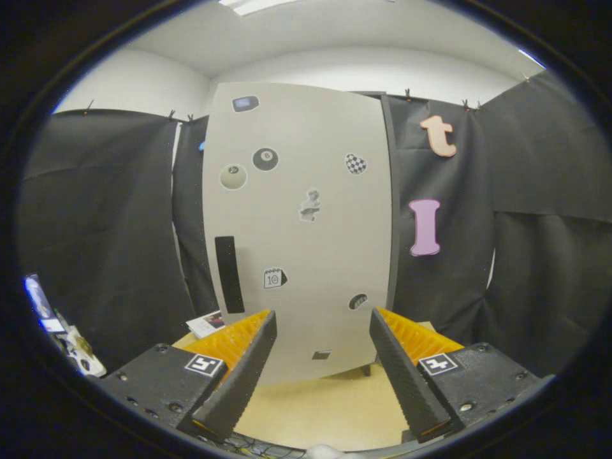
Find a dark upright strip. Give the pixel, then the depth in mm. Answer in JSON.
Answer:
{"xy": [228, 273], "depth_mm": 305}

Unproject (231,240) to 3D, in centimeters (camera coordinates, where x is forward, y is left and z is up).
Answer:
(30.4, 11.5, -1.8)

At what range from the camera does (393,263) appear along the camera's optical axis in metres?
0.41

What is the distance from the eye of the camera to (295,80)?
0.98 metres

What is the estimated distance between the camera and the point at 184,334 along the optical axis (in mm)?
999

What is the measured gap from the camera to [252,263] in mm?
319

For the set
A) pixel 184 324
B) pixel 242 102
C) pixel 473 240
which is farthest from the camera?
pixel 184 324

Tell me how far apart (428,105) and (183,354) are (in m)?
1.35

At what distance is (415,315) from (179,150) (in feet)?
6.08

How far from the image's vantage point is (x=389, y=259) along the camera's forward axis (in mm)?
411

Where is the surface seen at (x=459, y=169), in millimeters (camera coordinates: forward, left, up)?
(777, -772, 353)

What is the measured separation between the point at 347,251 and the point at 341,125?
28.1cm

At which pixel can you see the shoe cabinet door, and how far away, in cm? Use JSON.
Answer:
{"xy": [298, 230], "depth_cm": 34.3}

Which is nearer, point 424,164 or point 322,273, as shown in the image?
point 322,273

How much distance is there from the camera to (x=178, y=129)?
1.06m

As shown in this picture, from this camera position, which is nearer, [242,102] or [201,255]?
[242,102]

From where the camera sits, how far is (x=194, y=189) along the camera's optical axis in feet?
3.50

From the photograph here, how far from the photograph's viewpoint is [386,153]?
1.266 feet

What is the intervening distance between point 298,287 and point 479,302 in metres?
1.13
